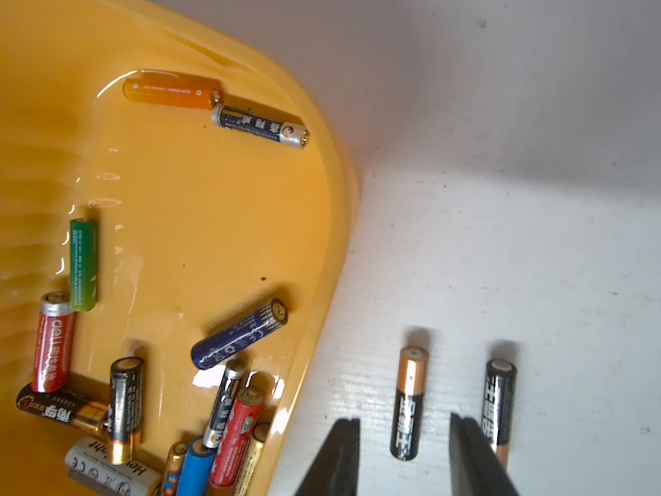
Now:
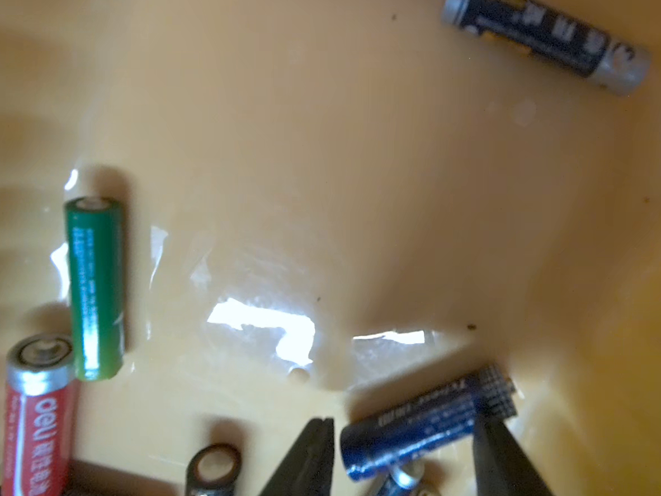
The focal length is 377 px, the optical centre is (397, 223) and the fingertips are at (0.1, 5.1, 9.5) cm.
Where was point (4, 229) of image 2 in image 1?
[44, 233]
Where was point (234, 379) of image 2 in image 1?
[146, 318]
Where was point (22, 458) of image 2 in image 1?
[43, 355]
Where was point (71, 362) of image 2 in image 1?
[69, 301]
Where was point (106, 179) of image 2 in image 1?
[89, 209]
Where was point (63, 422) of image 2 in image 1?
[65, 338]
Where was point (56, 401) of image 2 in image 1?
[61, 322]
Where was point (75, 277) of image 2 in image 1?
[72, 254]
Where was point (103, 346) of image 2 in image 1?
[84, 291]
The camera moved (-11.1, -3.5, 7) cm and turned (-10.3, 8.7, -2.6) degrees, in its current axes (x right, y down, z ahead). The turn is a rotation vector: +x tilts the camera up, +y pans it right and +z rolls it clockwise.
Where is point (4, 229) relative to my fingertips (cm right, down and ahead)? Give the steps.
Match in image 1: (44, 233)
Lens distortion: small
Without the rotation = (44, 233) rotated by (10.3, -8.7, 2.6) degrees = (-89, 139)
Shift in x = -89 - 4 = -93 px
Pixels from centre = -89 - 397 = -486 px
Depth = (focal length * move right - pixels from centre * move ahead) / shift = (377 * (-11.1) - (-486) * 7) / (-93) = (-4184.7 - (-3402)) / (-93) = -782.7 / (-93) = 8.4 cm
Right of the camera = (x - centre x) * depth / focal length = (4 - 397) * 8.4 / 377 = -8.8 cm
Down from the camera = (y - centre y) * depth / focal length = (229 - 223) * 8.4 / 377 = 0.1 cm
Offset = (right, down, depth) - fingertips = (-8.8, 0.1, 8.4) - (0.1, 5.1, 9.5) = (-8.9, -5.0, -1.1) cm
Would the fingertips close on that exact spot? no
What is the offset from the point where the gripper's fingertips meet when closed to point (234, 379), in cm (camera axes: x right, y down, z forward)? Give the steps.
Match in image 1: (146, 318)
Lens distortion: small
Without the rotation = (146, 318) rotated by (10.3, -8.7, 2.6) degrees = (59, 242)
Shift in x = 59 - 234 = -175 px
Pixels from centre = 59 - 397 = -338 px
Depth = (focal length * move right - pixels from centre * move ahead) / shift = (377 * (-11.1) - (-338) * 7) / (-175) = (-4184.7 - (-2366)) / (-175) = -1818.7 / (-175) = 10.4 cm
Right of the camera ~ -4.5 cm
Down from the camera ~ 4.0 cm
Offset = (right, down, depth) - fingertips = (-4.5, 4.0, 10.4) - (0.1, 5.1, 9.5) = (-4.6, -1.1, 0.9) cm
Would the fingertips close on that exact spot? maybe
